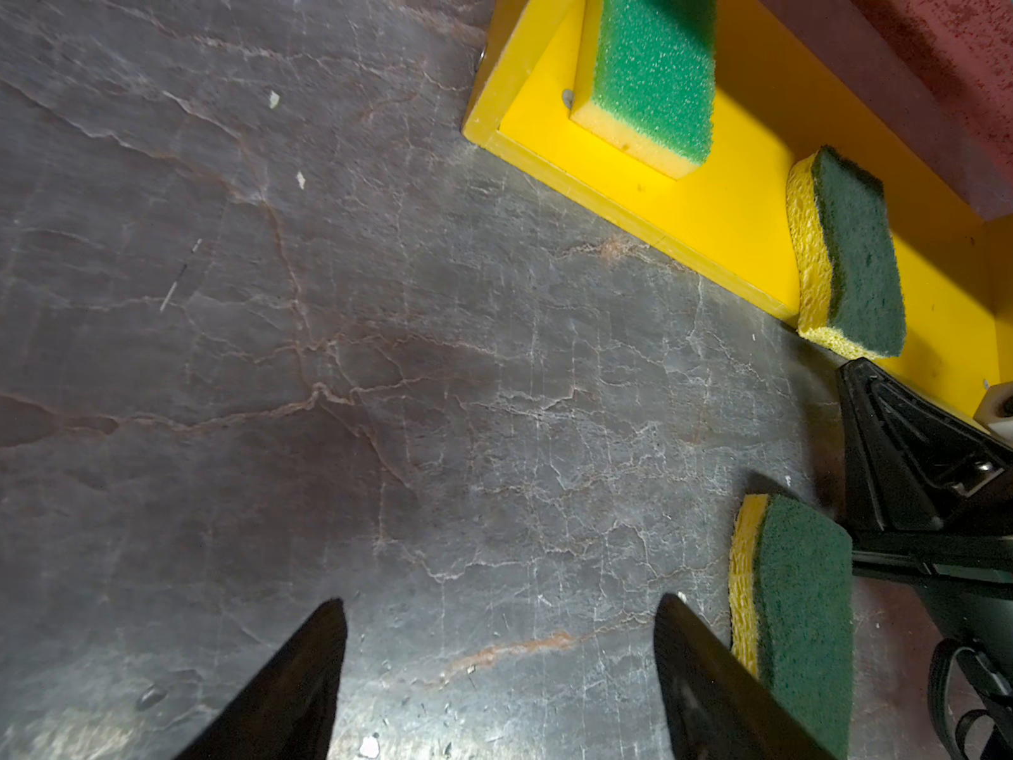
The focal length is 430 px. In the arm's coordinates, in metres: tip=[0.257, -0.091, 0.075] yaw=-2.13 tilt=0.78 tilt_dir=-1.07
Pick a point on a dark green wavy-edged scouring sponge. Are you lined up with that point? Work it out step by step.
Dark green wavy-edged scouring sponge: pixel (789, 563)
Going straight down, the gripper lands at: (419, 561)
Gap right in the image ≈ 0.174 m
Gap up in the image ≈ -0.013 m
Image right, in the arm's axes = (cos(yaw), sin(yaw)) = (cos(-2.13), sin(-2.13)) = (-0.531, -0.848)
Image up, in the arm's axes = (-sin(yaw), cos(yaw)) = (0.848, -0.531)
Move = gap right · image right + gap up · image up = 0.174 · (-0.531, -0.848) + (-0.013) · (0.848, -0.531) = (-0.103, -0.141) m
Goal = tip + move = (0.257, -0.091) + (-0.103, -0.141) = (0.154, -0.232) m
Distance to move = √((-0.103)² + (-0.141)²) = 0.175 m
Lined up (within 0.02 m)? 0.175 ≥ 0.02, so no
